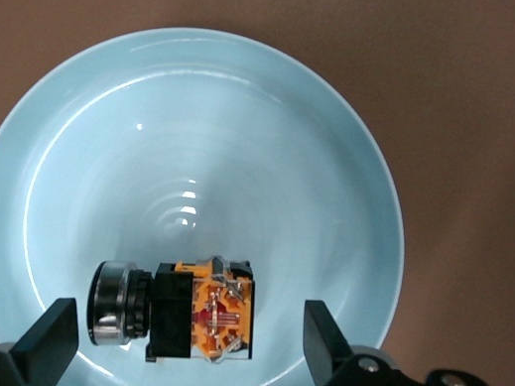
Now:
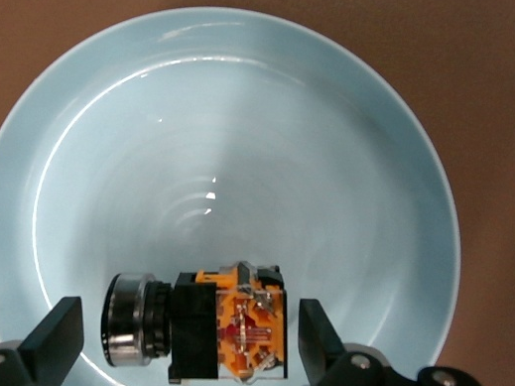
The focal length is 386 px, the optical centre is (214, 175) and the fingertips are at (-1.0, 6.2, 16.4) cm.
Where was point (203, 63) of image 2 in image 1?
[192, 76]
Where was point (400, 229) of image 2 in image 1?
[356, 235]
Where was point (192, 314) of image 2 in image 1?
[170, 299]
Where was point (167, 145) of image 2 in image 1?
[154, 148]
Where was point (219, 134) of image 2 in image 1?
[202, 141]
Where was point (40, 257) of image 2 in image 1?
[29, 243]
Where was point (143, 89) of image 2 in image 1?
[135, 97]
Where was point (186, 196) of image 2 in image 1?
[169, 195]
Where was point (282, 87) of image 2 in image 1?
[261, 103]
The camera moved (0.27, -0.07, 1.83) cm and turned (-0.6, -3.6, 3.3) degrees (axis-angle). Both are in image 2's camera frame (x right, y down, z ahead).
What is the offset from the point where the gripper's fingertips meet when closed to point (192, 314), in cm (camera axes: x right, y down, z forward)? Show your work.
In image 1: (170, 299)
Lens distortion: small
Corrected for the turn = (170, 299) rotated by (0.6, 3.6, -3.3) degrees = (202, 296)
Parallax in y = 296 − 314 = -18 px
Pixels from centre = 296 − 175 = 121 px
Depth = (focal length × move down − pixels from centre × move ahead) ÷ parallax = (386 × (-0.07) − 121 × 1.83) ÷ (-18) = (-27.02 − 221.43) ÷ (-18) = -248.45 ÷ (-18) = 13.8 cm
Right of the camera = (x − centre x) × depth ÷ focal length = (192 − 214) × 13.8 ÷ 386 = -0.8 cm
Down from the camera = (y − centre y) × depth ÷ focal length = (314 − 175) × 13.8 ÷ 386 = 5.0 cm
Offset = (right, down, depth) − fingertips = (-0.8, 5.0, 13.8) − (-1.0, 6.2, 16.4) = (0.2, -1.2, -2.6) cm
Would the fingertips close on that exact spot? maybe
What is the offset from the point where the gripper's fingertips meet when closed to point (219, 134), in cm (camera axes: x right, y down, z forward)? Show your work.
In image 1: (202, 141)
Lens distortion: small
Corrected for the turn = (202, 141) rotated by (0.6, 3.6, -3.3) degrees = (224, 137)
Parallax in x = 224 − 219 = 5 px, too small to triangulate
Depth by eye ≈ 15.5 cm
Right of the camera = (x − centre x) × depth ÷ focal length = (219 − 214) × 15.5 ÷ 386 = 0.2 cm
Down from the camera = (y − centre y) × depth ÷ focal length = (134 − 175) × 15.5 ÷ 386 = -1.6 cm
Offset = (right, down, depth) − fingertips = (0.2, -1.6, 15.5) − (-1.0, 6.2, 16.4) = (1.2, -7.8, -0.9) cm
Would the fingertips close on that exact spot? no
